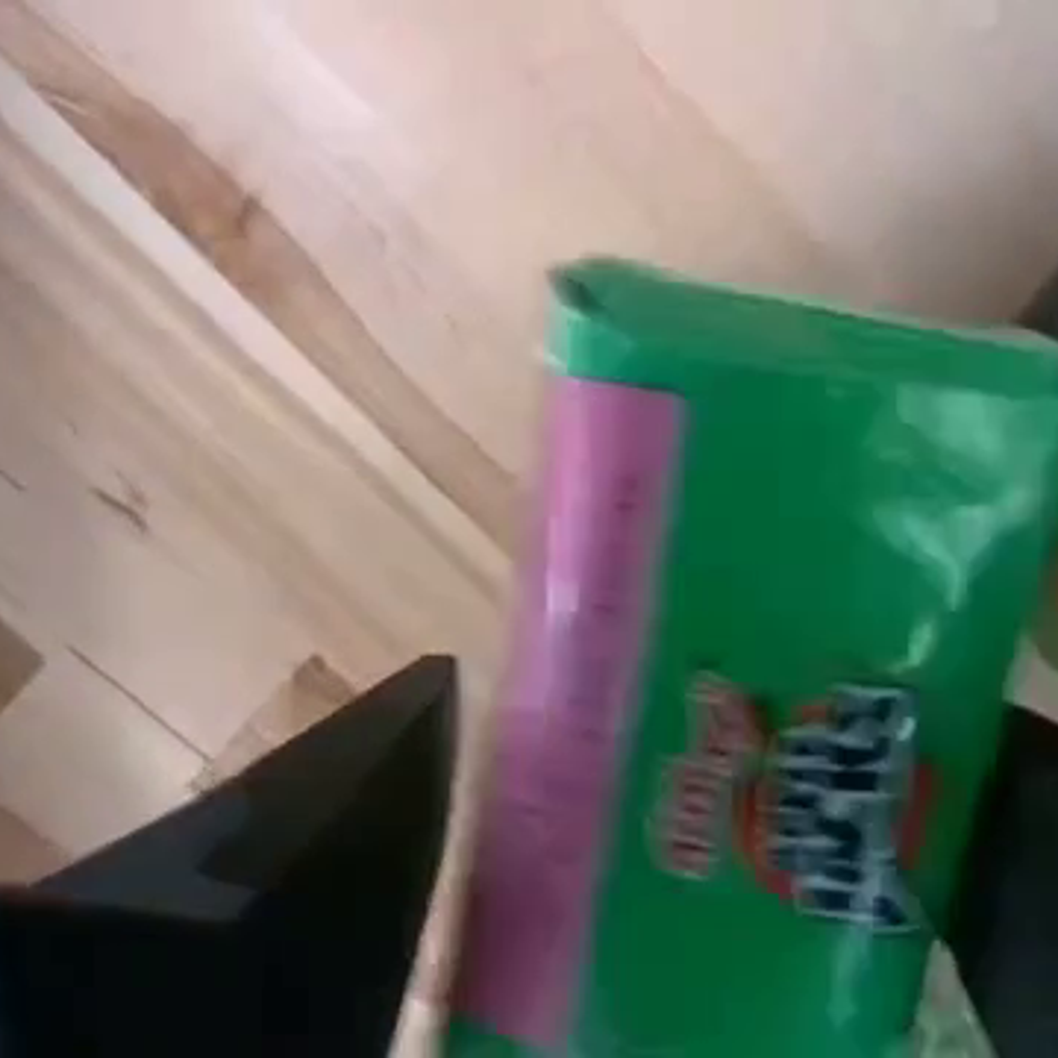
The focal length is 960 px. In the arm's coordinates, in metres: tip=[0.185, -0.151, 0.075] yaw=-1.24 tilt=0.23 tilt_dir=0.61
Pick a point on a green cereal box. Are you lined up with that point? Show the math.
Green cereal box: at (794, 677)
Spot straight below the gripper: (684, 703)
Error right in the image ≈ 0.008 m
Error up in the image ≈ 0.012 m
Image right, in the arm's axes = (cos(yaw), sin(yaw)) = (cos(-1.24), sin(-1.24)) = (0.325, -0.946)
Image up, in the arm's axes = (-sin(yaw), cos(yaw)) = (0.946, 0.325)
Move = error right · image right + error up · image up = 0.008 · (0.325, -0.946) + 0.012 · (0.946, 0.325) = (0.014, -0.004) m
Target = tip + move = (0.185, -0.151) + (0.014, -0.004) = (0.199, -0.155) m
Distance to move = √(0.014² + (-0.004)²) = 0.015 m
Lined up (within 0.02 m)? 0.015 < 0.02, so yes
